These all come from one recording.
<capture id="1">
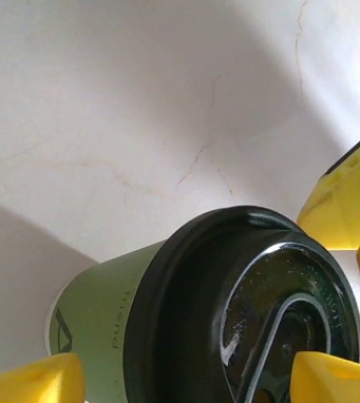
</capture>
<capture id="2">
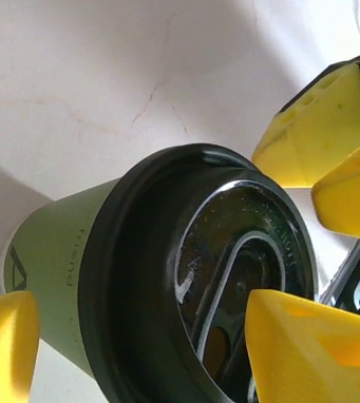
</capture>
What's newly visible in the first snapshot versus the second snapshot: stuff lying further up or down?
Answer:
up
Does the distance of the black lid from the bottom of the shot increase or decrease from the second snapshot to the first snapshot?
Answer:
decrease
